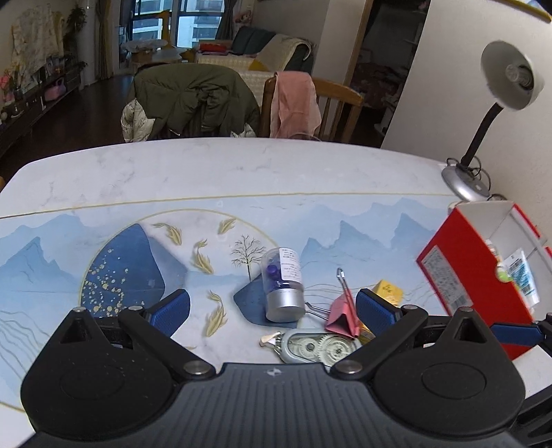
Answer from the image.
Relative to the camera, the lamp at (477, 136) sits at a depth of 49.2cm.
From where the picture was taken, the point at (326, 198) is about 40.9cm away.
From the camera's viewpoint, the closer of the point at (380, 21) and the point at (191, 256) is the point at (191, 256).
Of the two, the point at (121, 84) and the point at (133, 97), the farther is the point at (121, 84).
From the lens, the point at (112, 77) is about 328.6cm away.
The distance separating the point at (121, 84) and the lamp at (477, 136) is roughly 430.5cm.
